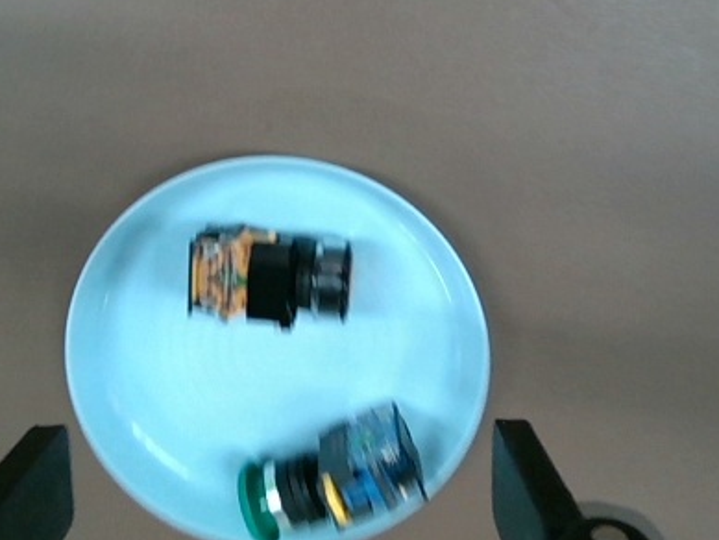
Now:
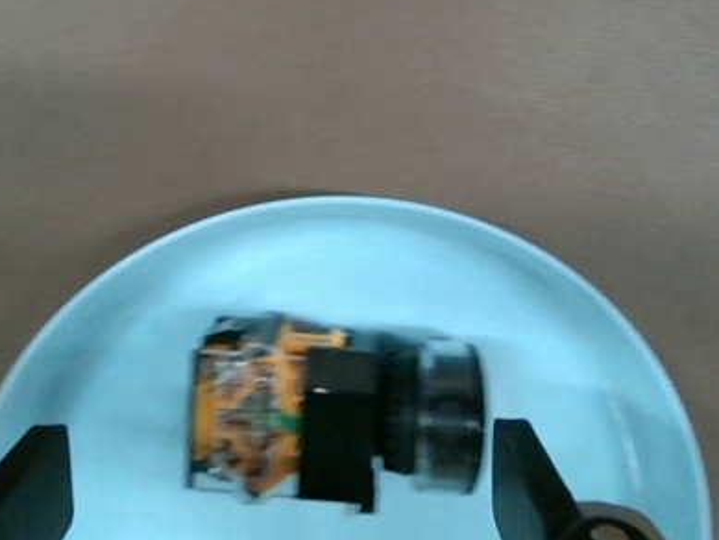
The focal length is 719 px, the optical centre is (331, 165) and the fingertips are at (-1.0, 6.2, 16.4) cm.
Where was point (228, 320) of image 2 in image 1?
[214, 225]
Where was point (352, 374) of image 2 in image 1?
[277, 256]
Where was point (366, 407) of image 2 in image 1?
[284, 274]
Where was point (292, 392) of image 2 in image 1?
[244, 266]
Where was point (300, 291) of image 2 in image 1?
[254, 210]
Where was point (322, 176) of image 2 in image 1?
[268, 142]
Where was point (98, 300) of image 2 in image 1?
[140, 211]
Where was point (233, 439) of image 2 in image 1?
[213, 290]
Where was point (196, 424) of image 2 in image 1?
[193, 282]
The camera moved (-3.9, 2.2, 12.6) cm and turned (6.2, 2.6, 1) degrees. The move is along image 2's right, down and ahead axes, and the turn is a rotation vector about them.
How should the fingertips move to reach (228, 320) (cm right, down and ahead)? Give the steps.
Same point in image 1: (214, 225)
Lens distortion: small
With the camera's turn undone = (214, 225) rotated by (-6.2, -2.6, -1) degrees = (180, 308)
Parallax in x = 180 - 228 = -48 px
Pixels from centre = 180 - 331 = -151 px
Depth = (focal length * move right - pixels from centre * move ahead) / parallax = (719 * (-3.9) - (-151) * 12.6) / (-48) = (-2804.1 - (-1902.6)) / (-48) = -901.5 / (-48) = 18.8 cm
Right of the camera = (x - centre x) * depth / focal length = (228 - 331) * 18.8 / 719 = -2.7 cm
Down from the camera = (y - centre y) * depth / focal length = (320 - 165) * 18.8 / 719 = 4.1 cm
Offset = (right, down, depth) - fingertips = (-2.7, 4.1, 18.8) - (-1.0, 6.2, 16.4) = (-1.7, -2.1, 2.4) cm
Between the fingers? no
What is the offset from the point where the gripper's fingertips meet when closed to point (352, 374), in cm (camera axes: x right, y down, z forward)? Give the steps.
Same point in image 1: (277, 256)
Lens distortion: small
With the camera's turn undone = (277, 256) rotated by (-6.2, -2.6, -1) degrees = (245, 338)
Parallax in x = 245 - 352 = -107 px
Pixels from centre = 245 - 331 = -86 px
Depth = (focal length * move right - pixels from centre * move ahead) / parallax = (719 * (-3.9) - (-86) * 12.6) / (-107) = (-2804.1 - (-1083.6)) / (-107) = -1720.5 / (-107) = 16.1 cm
Right of the camera = (x - centre x) * depth / focal length = (352 - 331) * 16.1 / 719 = 0.5 cm
Down from the camera = (y - centre y) * depth / focal length = (374 - 165) * 16.1 / 719 = 4.7 cm
Offset = (right, down, depth) - fingertips = (0.5, 4.7, 16.1) - (-1.0, 6.2, 16.4) = (1.5, -1.5, -0.3) cm
Between the fingers? maybe
